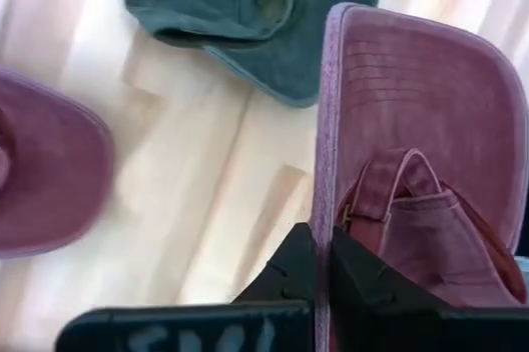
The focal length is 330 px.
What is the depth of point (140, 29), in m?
0.30
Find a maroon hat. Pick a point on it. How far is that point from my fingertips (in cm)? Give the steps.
Where the fingertips would meet: at (322, 240), depth ≈ 11.0 cm
Maroon hat: at (41, 146), depth ≈ 28.9 cm
Forward = object depth - fingertip depth = 28.9 - 11.0 = 17.9 cm
Right of the fingertips ≈ -23.6 cm
Down from the fingertips ≈ -5.3 cm
Total distance = √(forward² + right² + down²) = √(17.9² + (-23.6)² + (-5.3)²) = 30.1 cm
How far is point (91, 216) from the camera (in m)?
0.31
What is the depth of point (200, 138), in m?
0.34
